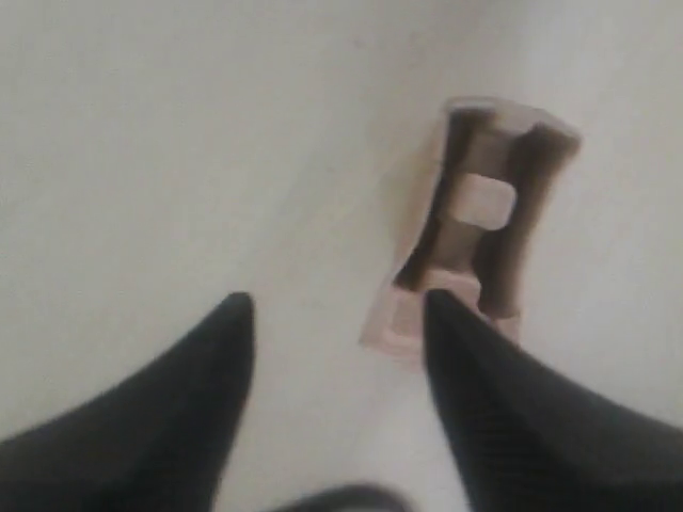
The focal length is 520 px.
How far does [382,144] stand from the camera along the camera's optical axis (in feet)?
0.90

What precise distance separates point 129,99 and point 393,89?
138 mm

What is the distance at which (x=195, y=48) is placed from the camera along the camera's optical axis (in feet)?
0.90

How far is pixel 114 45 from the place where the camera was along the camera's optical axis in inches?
10.84

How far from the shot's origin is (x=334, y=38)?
10.68 inches

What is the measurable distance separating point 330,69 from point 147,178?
4.42 inches

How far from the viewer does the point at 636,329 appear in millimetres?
278

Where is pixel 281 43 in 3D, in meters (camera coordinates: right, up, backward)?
(-0.030, 0.098, -0.272)

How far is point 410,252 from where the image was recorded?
27.7cm

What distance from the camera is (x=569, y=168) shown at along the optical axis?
0.27m

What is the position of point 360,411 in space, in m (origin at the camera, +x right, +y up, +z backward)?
(0.011, -0.097, -0.287)

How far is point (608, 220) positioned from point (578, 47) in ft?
0.29

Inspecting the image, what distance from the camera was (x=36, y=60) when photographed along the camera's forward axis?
10.92 inches

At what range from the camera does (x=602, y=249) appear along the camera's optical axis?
0.904 feet

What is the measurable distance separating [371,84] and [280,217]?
84 millimetres

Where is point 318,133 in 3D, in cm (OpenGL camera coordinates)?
(-1.1, 5.2, -27.6)

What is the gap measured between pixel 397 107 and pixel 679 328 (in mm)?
187

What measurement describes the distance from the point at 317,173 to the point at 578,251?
0.14 meters
